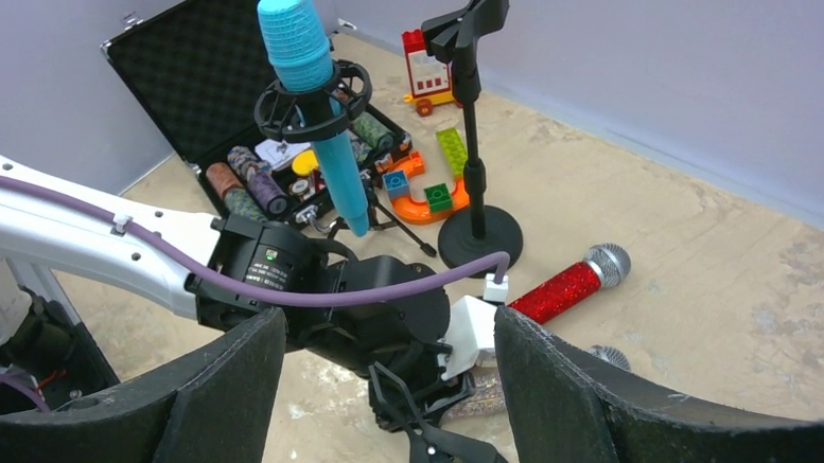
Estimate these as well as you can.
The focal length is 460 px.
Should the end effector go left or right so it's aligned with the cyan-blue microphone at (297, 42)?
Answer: Left!
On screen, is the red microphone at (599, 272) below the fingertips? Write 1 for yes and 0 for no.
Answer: 0.
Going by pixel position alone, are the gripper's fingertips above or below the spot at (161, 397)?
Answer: The gripper's fingertips appear above the spot at (161, 397) in the shot.
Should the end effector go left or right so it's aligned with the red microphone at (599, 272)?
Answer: Going by the photo, right.
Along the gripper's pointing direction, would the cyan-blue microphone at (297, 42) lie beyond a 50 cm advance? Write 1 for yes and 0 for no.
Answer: 0
